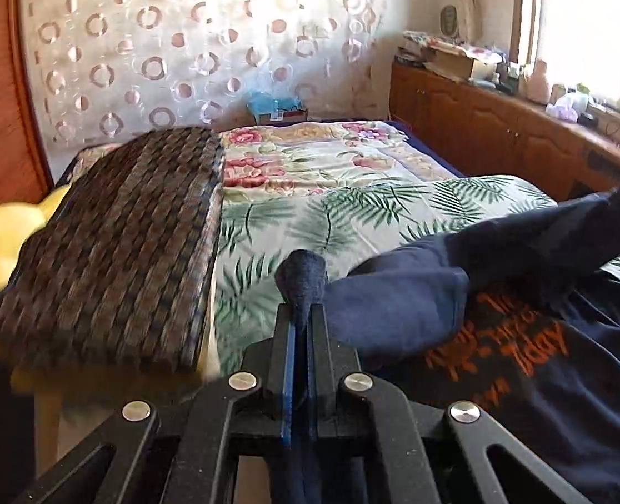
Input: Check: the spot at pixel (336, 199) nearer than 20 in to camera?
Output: yes
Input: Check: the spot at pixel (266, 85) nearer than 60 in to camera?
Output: no
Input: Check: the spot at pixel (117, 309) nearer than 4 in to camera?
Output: no
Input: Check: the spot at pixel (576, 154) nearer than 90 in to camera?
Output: yes
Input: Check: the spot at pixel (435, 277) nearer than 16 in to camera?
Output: yes
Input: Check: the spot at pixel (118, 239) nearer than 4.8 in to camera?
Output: no
